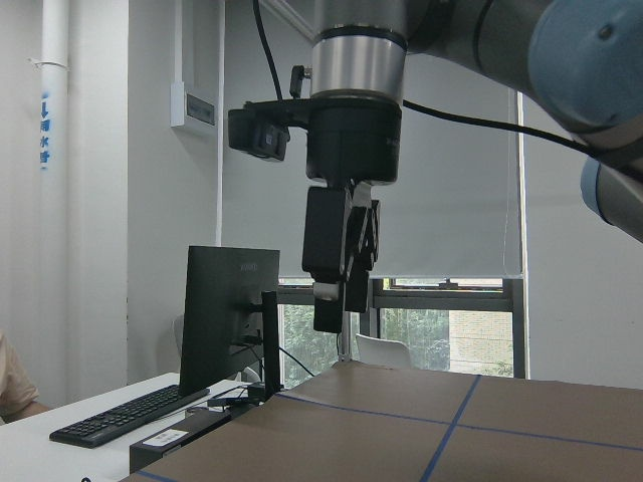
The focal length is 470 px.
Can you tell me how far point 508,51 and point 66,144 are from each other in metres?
2.53

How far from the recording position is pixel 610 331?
7.071 ft

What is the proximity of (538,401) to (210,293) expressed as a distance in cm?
76.1

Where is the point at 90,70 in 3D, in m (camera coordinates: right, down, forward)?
(-1.167, -0.873, 2.354)

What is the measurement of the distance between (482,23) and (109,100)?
2373mm

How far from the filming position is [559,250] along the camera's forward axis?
224.2cm

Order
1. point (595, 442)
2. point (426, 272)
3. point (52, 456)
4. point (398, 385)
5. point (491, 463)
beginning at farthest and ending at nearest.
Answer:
point (426, 272) → point (398, 385) → point (52, 456) → point (595, 442) → point (491, 463)

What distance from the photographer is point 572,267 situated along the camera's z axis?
7.285 feet

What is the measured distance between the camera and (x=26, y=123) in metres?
2.36

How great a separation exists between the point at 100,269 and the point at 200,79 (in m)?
1.26

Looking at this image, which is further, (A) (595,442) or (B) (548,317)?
(B) (548,317)

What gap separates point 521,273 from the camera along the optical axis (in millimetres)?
2346

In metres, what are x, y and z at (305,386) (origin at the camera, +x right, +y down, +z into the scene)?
(-0.038, 0.352, 1.147)

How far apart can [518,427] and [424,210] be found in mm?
1735

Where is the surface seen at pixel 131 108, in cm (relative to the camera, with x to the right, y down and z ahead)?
(-94.4, -66.5, 231.0)

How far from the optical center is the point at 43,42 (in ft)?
7.58

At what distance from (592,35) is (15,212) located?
8.897 feet

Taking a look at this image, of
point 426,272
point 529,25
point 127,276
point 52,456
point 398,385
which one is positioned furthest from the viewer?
point 426,272

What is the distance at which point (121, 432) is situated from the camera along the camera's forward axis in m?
1.09

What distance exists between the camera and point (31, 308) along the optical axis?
91.38 inches

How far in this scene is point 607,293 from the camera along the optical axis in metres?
2.16

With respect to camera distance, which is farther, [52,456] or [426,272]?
[426,272]
